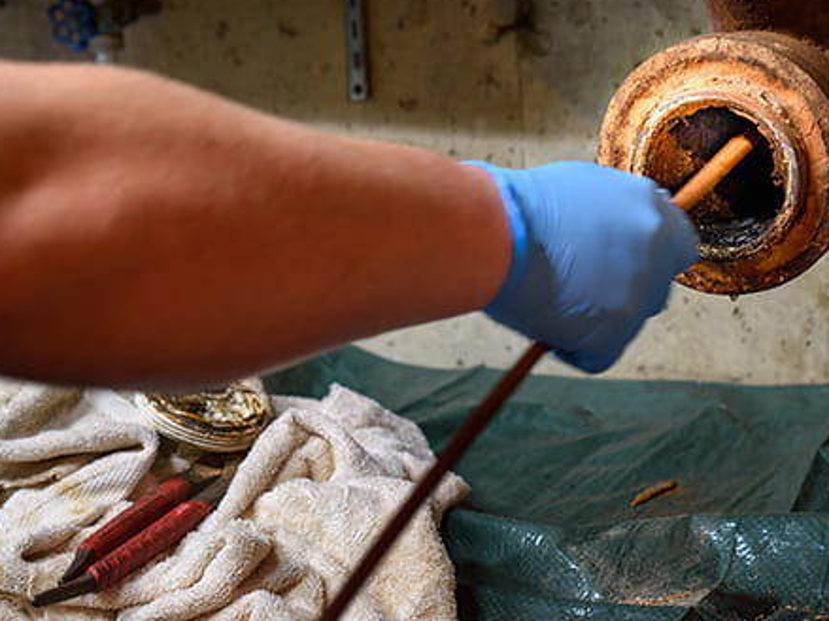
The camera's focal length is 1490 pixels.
Operator: Nearer to camera: the rusted pipe flange, or the blue latex glove?
Robot: The closer one is the blue latex glove.
Operator: I need to know which is nearer the camera, the hand tool seen at (138, 540) or point (374, 374).
Robot: The hand tool seen at (138, 540).
Operator: Estimate how far the blue latex glove seen at (588, 257) lies from the hand tool seen at (138, 540) in the physical scene.
Robot: Looks like 40.9 cm.
Operator: Let me know the depth of point (456, 102).
Robot: About 142.0 cm.
